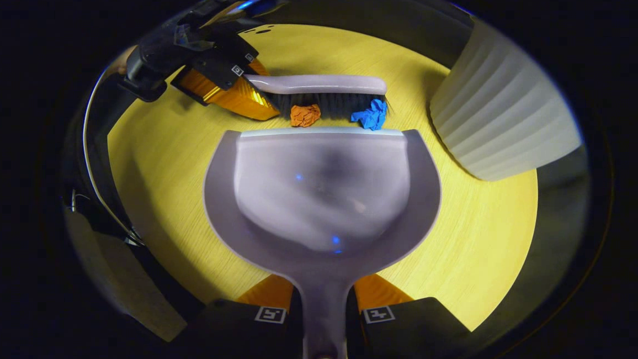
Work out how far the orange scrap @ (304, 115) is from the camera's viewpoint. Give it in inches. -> ~7.1 in
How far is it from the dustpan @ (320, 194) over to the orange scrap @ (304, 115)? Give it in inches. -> ~3.8 in
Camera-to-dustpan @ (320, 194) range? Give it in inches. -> ~6.5 in
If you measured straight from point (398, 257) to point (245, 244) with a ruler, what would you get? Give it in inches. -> ~4.5 in
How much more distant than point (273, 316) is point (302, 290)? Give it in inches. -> ~1.3 in
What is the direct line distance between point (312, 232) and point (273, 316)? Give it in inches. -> ~4.0 in
